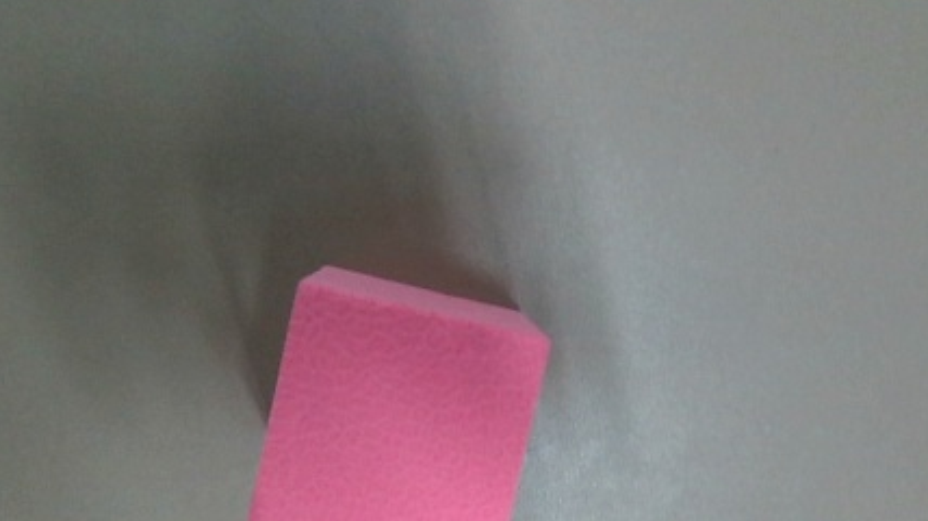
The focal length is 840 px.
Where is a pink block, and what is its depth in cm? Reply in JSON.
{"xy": [404, 402], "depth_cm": 19.1}
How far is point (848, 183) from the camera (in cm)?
25.7
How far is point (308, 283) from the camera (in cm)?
18.6
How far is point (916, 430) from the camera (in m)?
0.27
